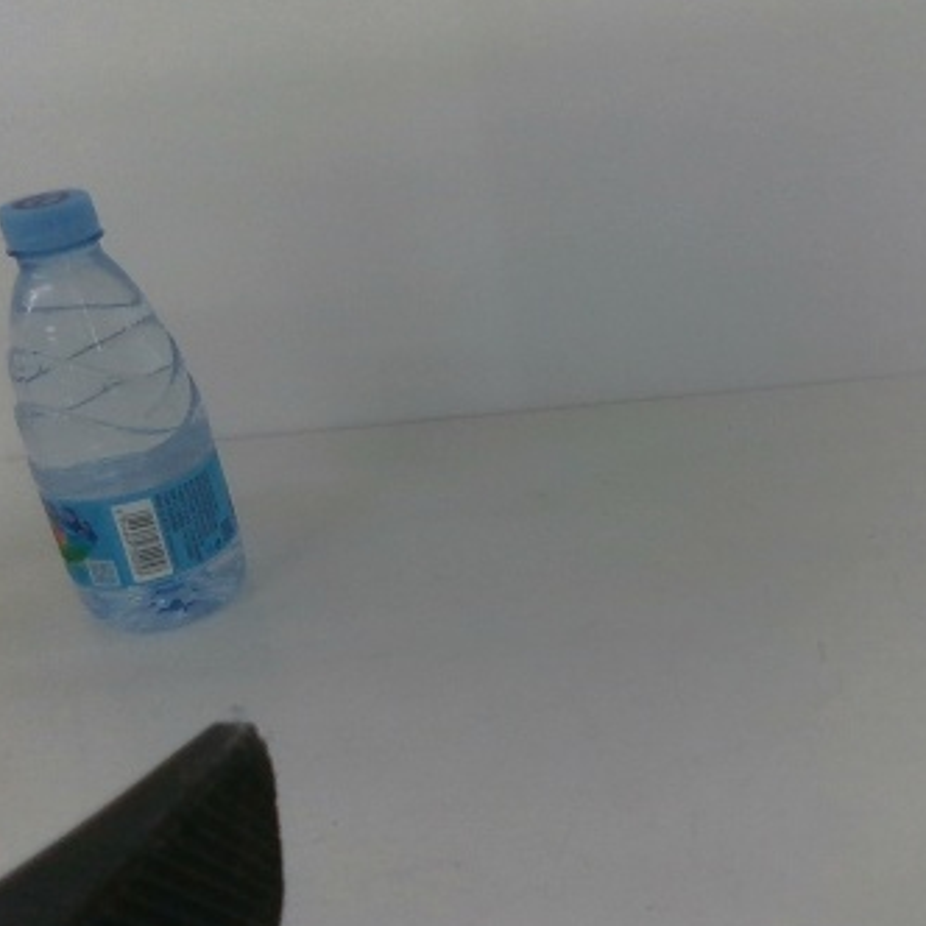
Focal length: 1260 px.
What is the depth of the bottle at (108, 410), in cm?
46.9
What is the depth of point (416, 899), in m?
0.36
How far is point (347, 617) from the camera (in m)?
0.49
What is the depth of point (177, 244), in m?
0.62
